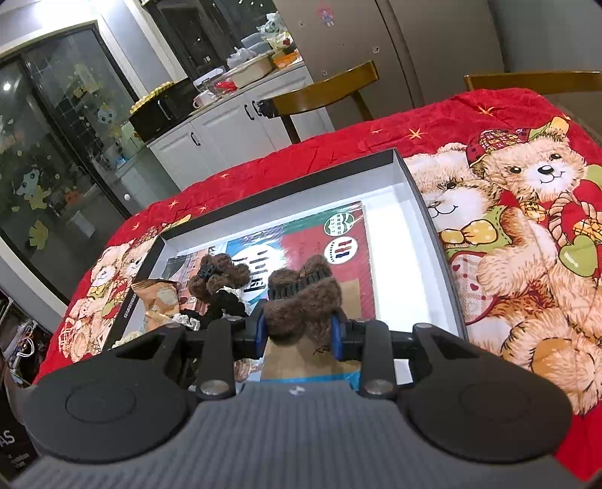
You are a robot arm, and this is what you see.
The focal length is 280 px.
- point (271, 30) distance to camera: 5 ft
- farther from lens, point (287, 293) or point (160, 93): point (160, 93)
- viewer distance to point (163, 46): 5 ft
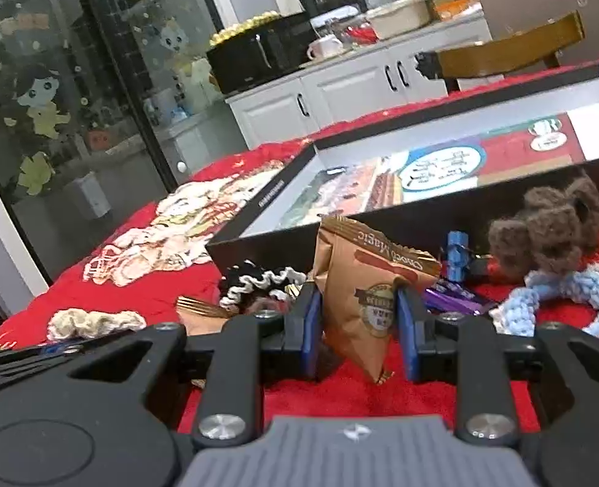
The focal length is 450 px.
- point (219, 64) distance to camera: 7 ft
- farther from lens, point (307, 164) or point (510, 94): point (307, 164)
- viewer distance to point (28, 168): 5 ft
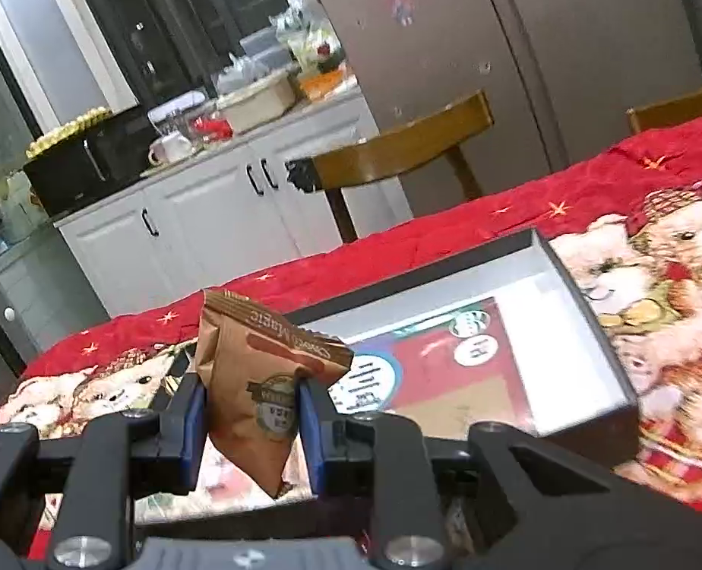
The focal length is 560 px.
- point (267, 121) distance to camera: 6 ft
- farther from lens, point (133, 201) or point (631, 182): point (133, 201)
- viewer distance to point (320, 176): 4 ft
